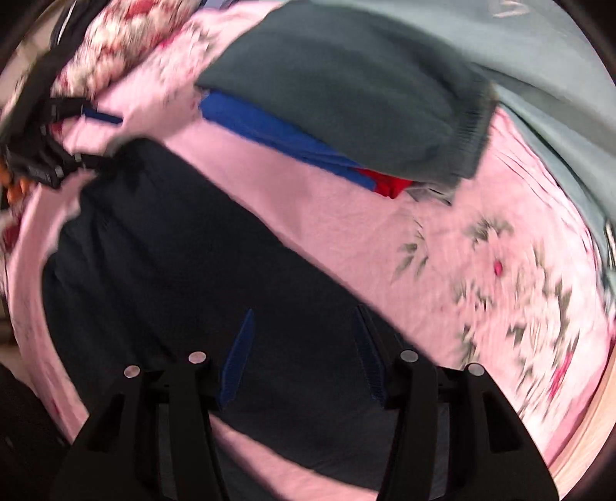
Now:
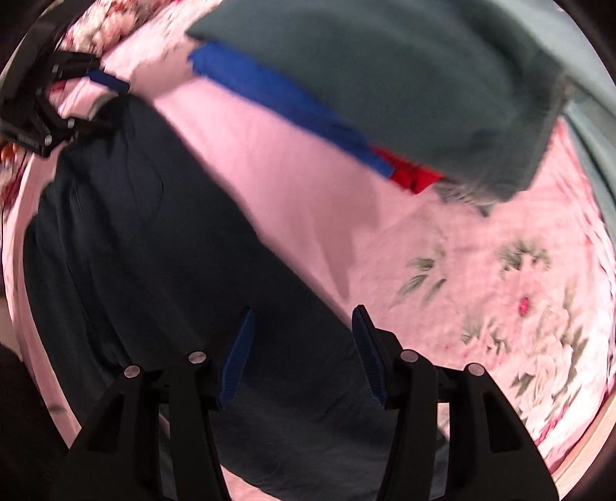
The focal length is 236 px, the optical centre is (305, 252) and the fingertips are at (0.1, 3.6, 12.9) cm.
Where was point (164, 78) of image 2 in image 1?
[170, 121]
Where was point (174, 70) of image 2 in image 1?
[179, 115]
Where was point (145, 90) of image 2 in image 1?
[153, 132]
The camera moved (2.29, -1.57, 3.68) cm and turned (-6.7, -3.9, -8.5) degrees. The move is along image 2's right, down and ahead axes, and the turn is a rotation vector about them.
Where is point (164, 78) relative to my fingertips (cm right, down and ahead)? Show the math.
Same point in image 1: (170, 121)
Lens distortion: too large to triangulate
Depth ≈ 13.5 cm
Right of the camera ≈ -12.3 cm
Down from the camera ≈ -15.2 cm
From the fingertips = (right, down, depth) - fingertips = (-12.3, -15.2, 13.5) - (0.1, 3.6, 12.9) = (-12.4, -18.8, 0.6) cm
Would closing now pinch that exact spot? no
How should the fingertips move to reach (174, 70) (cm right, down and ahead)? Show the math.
Same point in image 1: (179, 115)
Lens distortion: too large to triangulate
Depth ≈ 13.5 cm
Right of the camera ≈ -11.4 cm
Down from the camera ≈ -15.8 cm
From the fingertips = (right, down, depth) - fingertips = (-11.4, -15.8, 13.5) - (0.1, 3.6, 12.9) = (-11.5, -19.4, 0.6) cm
Would closing now pinch that exact spot? no
